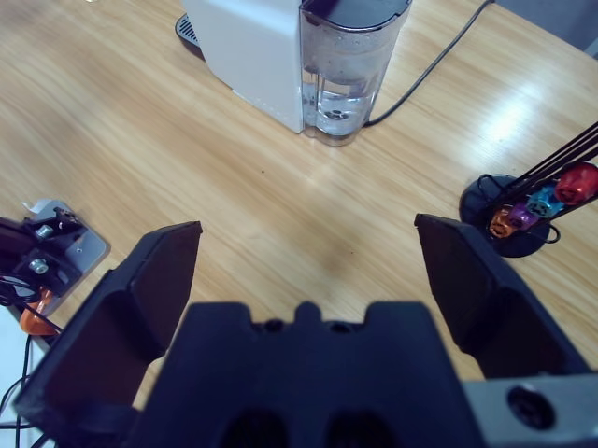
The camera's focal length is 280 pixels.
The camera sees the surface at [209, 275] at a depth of 334 mm.
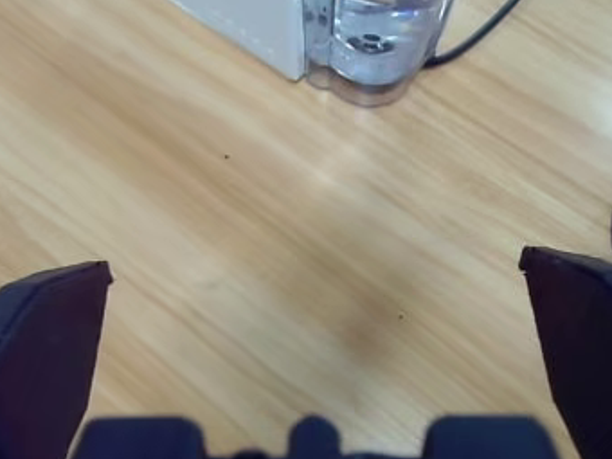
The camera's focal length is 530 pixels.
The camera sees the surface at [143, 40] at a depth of 412 mm.
